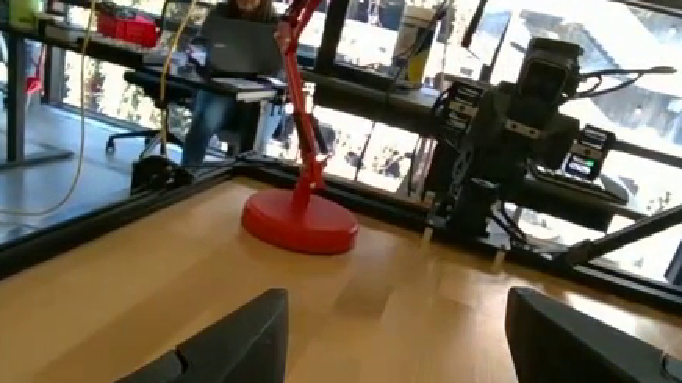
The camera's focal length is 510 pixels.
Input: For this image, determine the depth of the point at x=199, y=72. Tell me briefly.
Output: Maybe 2.37 metres.
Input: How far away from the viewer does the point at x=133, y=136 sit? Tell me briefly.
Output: 3.66 metres or so.
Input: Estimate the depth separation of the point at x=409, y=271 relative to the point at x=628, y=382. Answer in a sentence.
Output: Depth difference is 0.54 metres.
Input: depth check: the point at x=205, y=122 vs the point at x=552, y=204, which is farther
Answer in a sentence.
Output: The point at x=205, y=122, it's more distant.
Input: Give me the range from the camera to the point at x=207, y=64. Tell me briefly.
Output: Close to 2.36 metres.
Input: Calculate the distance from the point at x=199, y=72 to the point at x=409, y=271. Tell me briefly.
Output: About 2.01 metres, straight-line.
